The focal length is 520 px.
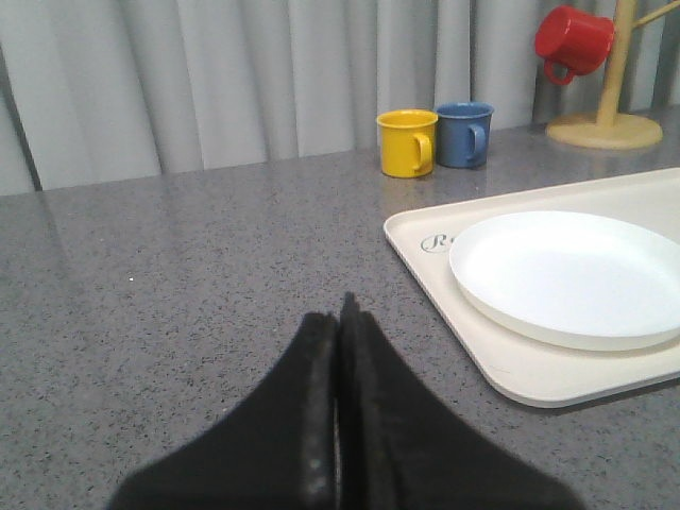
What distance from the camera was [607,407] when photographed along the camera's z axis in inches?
12.11

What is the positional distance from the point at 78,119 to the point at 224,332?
43.5cm

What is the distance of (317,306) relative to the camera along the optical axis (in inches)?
16.55

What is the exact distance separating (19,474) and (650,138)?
774 mm

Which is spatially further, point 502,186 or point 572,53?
point 572,53

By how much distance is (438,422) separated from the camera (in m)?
0.072

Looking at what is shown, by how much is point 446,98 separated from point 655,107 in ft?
1.239

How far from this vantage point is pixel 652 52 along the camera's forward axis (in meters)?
0.815

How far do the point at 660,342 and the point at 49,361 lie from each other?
420 mm

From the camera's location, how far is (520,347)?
355mm

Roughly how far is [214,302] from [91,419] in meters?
0.133

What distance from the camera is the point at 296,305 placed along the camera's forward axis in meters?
0.423

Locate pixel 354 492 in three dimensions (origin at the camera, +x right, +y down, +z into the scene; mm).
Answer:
(2, 40, 80)

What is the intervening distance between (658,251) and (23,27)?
0.708 meters

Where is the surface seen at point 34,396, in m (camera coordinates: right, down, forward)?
(-0.202, 0.109, 0.347)

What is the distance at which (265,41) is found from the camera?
0.698m

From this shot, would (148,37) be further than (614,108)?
No

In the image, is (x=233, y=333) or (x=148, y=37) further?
(x=148, y=37)

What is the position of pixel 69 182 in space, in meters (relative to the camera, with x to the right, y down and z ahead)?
(-0.366, -0.066, 0.709)

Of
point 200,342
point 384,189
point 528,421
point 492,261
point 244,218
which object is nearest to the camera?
point 528,421

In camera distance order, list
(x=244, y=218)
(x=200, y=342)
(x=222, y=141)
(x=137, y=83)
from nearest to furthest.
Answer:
(x=200, y=342), (x=244, y=218), (x=137, y=83), (x=222, y=141)

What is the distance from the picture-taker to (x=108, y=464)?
29.4 cm

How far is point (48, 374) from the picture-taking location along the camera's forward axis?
367 mm
